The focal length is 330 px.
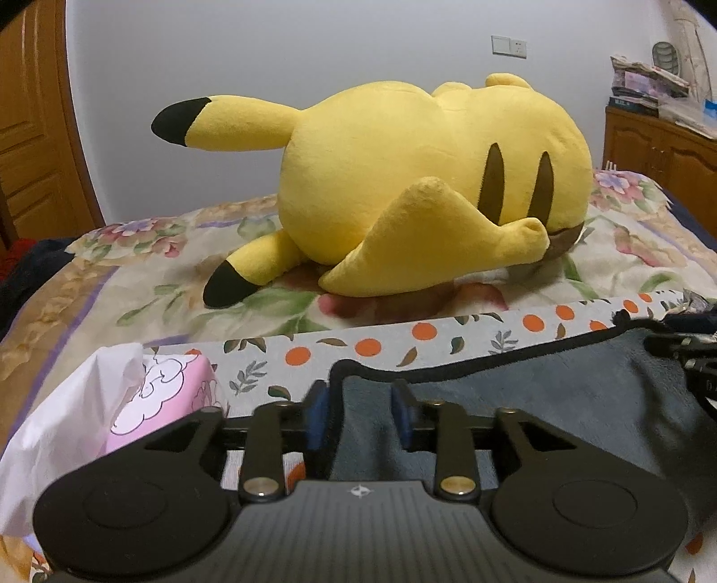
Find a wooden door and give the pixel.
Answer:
[32,134]

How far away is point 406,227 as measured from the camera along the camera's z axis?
24.3cm

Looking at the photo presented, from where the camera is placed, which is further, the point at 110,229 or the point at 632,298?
the point at 110,229

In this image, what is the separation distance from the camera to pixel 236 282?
36.8 centimetres

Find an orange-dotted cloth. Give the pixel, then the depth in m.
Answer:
[368, 345], 0.270 m

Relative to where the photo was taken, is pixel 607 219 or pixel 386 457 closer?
pixel 386 457

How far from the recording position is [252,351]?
274 millimetres

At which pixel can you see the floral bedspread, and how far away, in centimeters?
(134, 287), 40.9 centimeters

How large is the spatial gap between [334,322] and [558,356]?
0.205 meters

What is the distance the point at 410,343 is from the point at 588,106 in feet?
5.671

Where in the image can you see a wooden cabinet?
(663,148)

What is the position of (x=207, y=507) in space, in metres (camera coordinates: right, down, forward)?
(-0.029, 0.037, 0.050)

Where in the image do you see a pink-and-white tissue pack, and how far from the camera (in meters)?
[134,403], 0.152 meters

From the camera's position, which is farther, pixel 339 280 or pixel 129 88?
pixel 129 88

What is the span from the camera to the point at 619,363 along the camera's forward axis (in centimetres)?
20.6

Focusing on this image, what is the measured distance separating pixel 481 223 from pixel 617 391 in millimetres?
173

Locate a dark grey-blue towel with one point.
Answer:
(515, 403)

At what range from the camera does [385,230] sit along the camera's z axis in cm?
25.1

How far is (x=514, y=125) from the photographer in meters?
0.293

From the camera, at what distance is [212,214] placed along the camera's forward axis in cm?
60.5

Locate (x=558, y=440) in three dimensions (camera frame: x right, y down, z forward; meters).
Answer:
(0.053, 0.035, 0.074)

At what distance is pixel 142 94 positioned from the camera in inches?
38.41

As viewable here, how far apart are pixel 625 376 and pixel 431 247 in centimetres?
18.9
